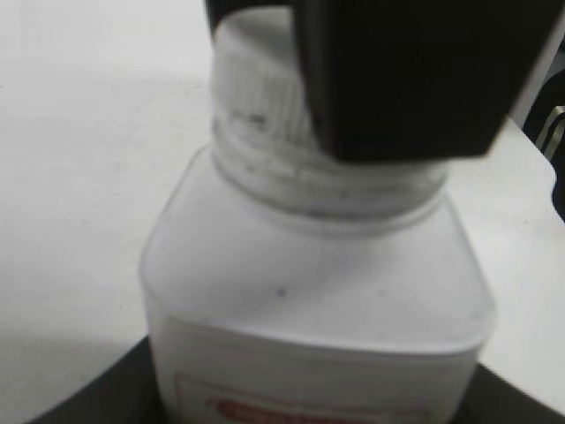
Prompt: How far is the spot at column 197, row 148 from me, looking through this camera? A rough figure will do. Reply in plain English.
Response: The distance between the lens and the spot at column 197, row 148 is 28 centimeters.

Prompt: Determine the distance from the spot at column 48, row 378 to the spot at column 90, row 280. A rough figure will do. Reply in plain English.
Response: The direct distance between the spot at column 48, row 378 and the spot at column 90, row 280 works out to 4 centimeters.

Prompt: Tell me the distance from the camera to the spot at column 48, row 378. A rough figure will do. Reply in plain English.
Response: The distance between the lens and the spot at column 48, row 378 is 15 centimeters.

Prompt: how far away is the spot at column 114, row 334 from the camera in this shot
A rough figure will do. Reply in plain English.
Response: The picture puts the spot at column 114, row 334 at a depth of 16 centimeters.

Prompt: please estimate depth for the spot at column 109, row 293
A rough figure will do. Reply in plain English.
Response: The spot at column 109, row 293 sits 18 centimeters from the camera.

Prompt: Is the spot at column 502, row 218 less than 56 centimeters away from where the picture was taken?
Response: yes

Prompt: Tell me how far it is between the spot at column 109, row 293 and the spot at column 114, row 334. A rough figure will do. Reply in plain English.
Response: The segment joining the spot at column 109, row 293 and the spot at column 114, row 334 has a length of 2 centimeters.

